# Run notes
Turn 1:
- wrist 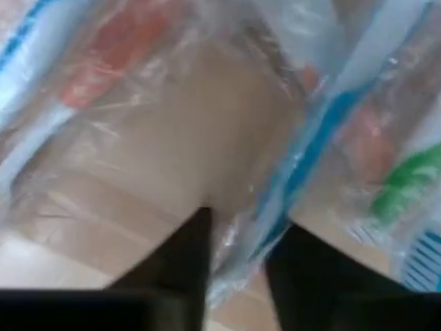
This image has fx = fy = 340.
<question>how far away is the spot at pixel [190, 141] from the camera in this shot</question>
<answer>The camera is 0.096 m from the spot at pixel [190, 141].</answer>
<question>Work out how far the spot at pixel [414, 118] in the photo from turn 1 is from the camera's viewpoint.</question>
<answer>About 0.086 m.</answer>
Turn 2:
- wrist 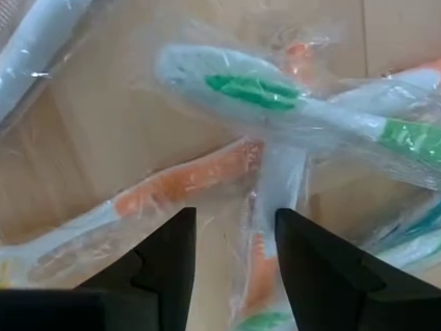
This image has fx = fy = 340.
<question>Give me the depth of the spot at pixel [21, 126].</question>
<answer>I'd say 0.095 m.</answer>
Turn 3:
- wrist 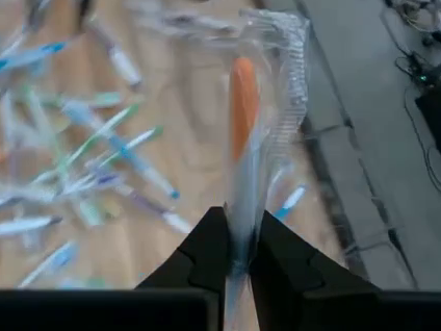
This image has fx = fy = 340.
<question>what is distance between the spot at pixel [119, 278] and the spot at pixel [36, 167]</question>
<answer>My estimate is 0.159 m.</answer>
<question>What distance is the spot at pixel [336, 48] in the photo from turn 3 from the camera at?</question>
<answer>Its depth is about 2.483 m.</answer>
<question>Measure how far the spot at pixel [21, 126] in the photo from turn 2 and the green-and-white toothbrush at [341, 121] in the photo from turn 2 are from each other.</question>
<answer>Close to 0.091 m.</answer>
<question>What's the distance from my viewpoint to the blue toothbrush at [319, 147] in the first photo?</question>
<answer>About 0.080 m from the camera.</answer>
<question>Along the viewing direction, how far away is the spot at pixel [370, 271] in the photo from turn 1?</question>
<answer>About 0.067 m from the camera.</answer>
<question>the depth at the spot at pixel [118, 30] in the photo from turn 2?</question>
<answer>0.088 m or so.</answer>
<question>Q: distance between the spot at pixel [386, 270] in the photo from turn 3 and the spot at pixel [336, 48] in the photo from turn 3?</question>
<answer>It's about 2.261 m.</answer>
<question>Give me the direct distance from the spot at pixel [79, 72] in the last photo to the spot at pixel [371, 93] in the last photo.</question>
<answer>My estimate is 2.457 m.</answer>
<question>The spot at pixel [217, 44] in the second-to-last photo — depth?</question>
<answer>Close to 0.093 m.</answer>
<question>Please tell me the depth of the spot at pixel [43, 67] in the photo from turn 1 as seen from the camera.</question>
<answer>I'd say 0.078 m.</answer>
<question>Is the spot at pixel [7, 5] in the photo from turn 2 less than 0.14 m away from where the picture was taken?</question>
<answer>Yes</answer>
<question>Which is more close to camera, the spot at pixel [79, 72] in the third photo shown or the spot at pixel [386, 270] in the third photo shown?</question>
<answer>Going with the spot at pixel [79, 72] in the third photo shown.</answer>
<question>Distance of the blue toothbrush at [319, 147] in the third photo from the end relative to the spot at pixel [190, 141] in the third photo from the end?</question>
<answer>Just about 0.036 m.</answer>
